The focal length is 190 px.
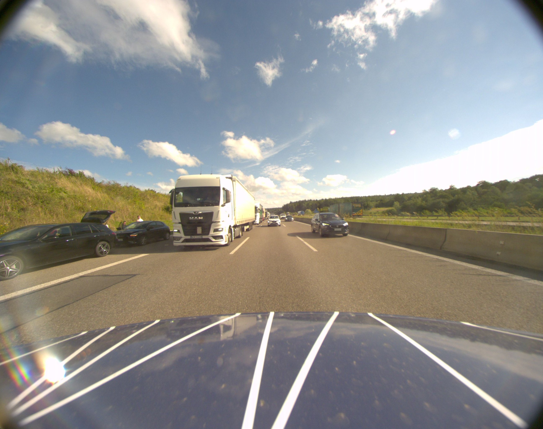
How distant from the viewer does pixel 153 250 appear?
10.1 m

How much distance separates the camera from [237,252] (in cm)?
879

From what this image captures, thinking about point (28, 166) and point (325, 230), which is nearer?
point (325, 230)

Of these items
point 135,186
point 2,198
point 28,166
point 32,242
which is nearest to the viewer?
point 32,242

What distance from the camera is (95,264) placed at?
7.34m

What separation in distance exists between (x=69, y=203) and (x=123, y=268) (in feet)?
54.8

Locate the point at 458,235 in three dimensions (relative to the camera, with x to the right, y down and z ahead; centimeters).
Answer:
(670, 70, 688)

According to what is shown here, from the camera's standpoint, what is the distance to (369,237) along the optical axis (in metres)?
12.8

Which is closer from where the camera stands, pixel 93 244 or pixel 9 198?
pixel 93 244

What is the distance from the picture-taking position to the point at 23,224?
37.6 feet

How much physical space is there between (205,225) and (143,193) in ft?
100.0

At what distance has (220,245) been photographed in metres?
8.78

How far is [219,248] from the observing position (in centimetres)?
1011

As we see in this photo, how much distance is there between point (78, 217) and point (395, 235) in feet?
76.9

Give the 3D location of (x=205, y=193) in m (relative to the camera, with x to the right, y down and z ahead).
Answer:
(-3.74, -1.27, 10.64)

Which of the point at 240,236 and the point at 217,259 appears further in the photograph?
the point at 240,236

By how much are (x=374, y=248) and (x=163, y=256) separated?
948cm

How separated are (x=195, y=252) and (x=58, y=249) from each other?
14.8 ft

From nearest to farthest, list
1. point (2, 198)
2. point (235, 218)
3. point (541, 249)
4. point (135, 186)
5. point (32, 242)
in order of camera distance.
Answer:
point (541, 249) → point (32, 242) → point (235, 218) → point (2, 198) → point (135, 186)

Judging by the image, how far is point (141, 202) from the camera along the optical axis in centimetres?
2794

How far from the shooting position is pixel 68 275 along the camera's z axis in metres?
5.90

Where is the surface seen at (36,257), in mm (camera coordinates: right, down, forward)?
(-7113, 1231, 5758)

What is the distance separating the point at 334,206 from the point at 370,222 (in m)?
44.2
